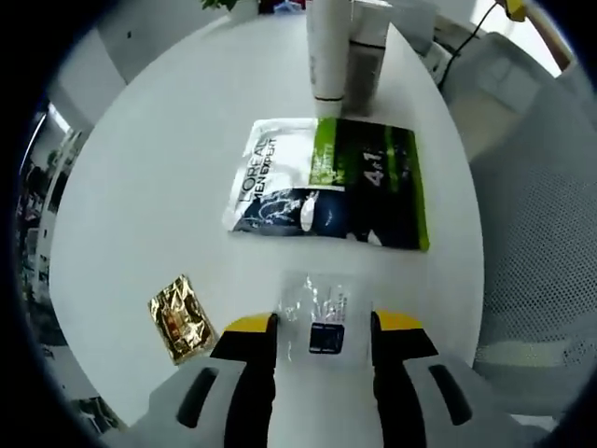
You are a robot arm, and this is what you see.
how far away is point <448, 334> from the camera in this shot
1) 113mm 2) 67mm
1
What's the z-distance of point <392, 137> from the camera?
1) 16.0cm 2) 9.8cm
1
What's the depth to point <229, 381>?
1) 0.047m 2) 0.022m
1
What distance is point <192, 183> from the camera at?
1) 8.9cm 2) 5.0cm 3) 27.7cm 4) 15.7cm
4
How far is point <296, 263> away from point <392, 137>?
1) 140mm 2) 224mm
1
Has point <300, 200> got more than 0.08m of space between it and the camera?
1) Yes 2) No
1
